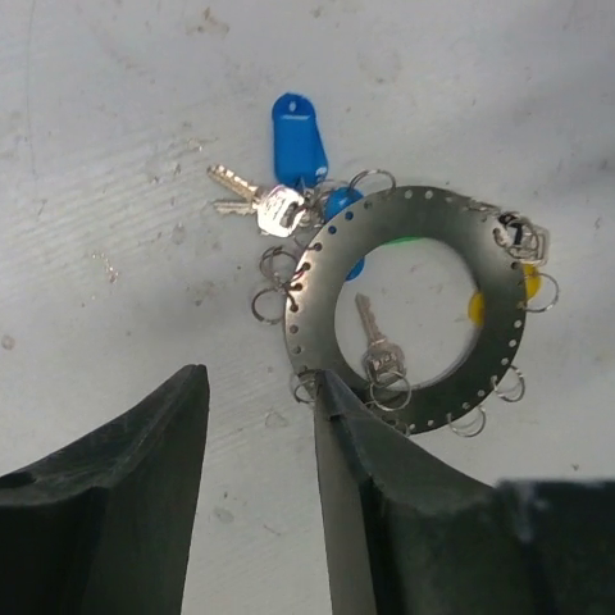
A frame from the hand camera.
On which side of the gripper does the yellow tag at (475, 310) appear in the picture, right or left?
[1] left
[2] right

[2] right

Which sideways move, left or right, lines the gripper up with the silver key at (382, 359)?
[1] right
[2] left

[1] right

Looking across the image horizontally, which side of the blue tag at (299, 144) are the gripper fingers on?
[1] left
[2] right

[1] left

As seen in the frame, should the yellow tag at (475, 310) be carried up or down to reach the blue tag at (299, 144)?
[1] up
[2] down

[1] up

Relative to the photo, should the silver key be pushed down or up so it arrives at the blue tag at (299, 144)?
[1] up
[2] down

[1] up

